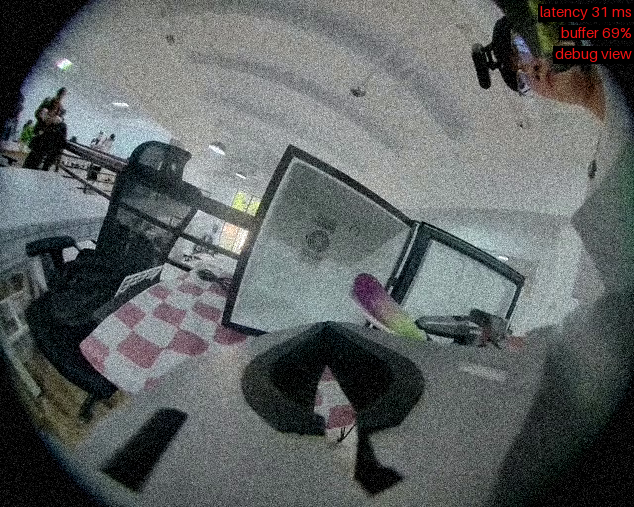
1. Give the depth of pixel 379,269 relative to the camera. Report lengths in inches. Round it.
Approx. 19 inches.
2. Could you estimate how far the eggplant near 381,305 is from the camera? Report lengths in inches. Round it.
Approx. 7 inches.
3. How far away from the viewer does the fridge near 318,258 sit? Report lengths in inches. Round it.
Approx. 23 inches.
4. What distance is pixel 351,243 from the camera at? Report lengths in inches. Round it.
Approx. 24 inches.
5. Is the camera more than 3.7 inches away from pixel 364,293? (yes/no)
Yes.
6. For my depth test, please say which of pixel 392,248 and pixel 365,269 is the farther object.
Pixel 365,269.
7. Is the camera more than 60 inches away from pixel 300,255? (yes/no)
No.
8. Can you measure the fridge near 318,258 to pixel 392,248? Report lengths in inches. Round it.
Approx. 11 inches.
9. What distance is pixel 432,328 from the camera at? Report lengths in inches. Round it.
Approx. 7 inches.
